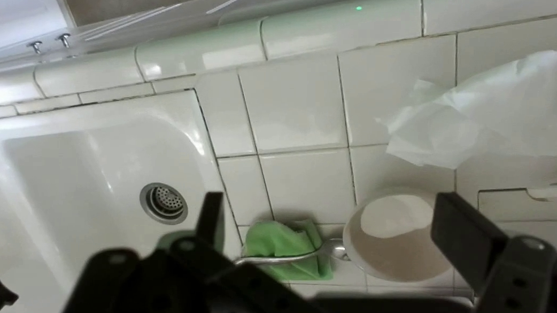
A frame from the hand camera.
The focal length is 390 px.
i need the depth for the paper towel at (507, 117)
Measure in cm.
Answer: 35.5cm
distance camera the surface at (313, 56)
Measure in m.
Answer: 0.420m
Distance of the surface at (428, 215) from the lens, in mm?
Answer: 466mm
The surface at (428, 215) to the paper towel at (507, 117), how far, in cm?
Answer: 15.4cm
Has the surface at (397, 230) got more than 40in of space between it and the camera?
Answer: no
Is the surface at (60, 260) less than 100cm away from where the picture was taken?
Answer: yes
